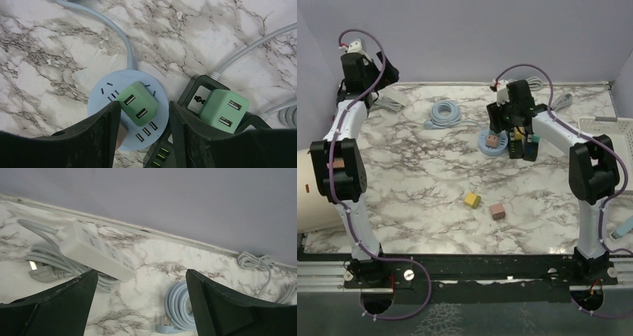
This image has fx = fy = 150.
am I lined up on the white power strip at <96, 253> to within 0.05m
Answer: Nope
